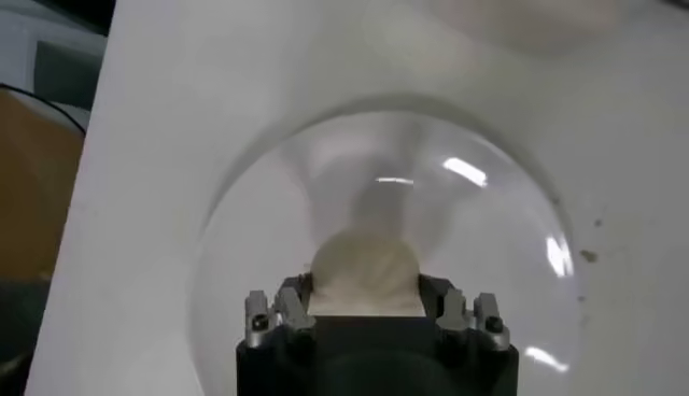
From the camera, how far is pixel (271, 260)? Answer in a sentence.
=> From the lens, pixel (271, 260) is about 29.4 centimeters away.
From the camera, how far is pixel (659, 38)? Answer in a sentence.
=> From the lens, pixel (659, 38) is about 30.9 centimeters away.
From the camera, how far is pixel (117, 95)? Answer in a sentence.
=> From the lens, pixel (117, 95) is about 29.2 centimeters away.
From the camera, how far is pixel (393, 372)? Answer in a sentence.
=> From the lens, pixel (393, 372) is about 12.8 centimeters away.
From the camera, how far is pixel (212, 87)? Answer in a sentence.
=> From the lens, pixel (212, 87) is about 29.5 centimeters away.
From the camera, how far is pixel (658, 257)? Answer in a sentence.
=> From the lens, pixel (658, 257) is about 31.8 centimeters away.
How far apart, point to point, are pixel (658, 257) and pixel (659, 38)? Answer in a sentence.
=> Between pixel (658, 257) and pixel (659, 38), the distance is 19.5 centimeters.
Can you tell how far pixel (600, 328) is from the camera? Answer in a sentence.
=> From the viewpoint of this photo, pixel (600, 328) is 32.0 centimeters away.
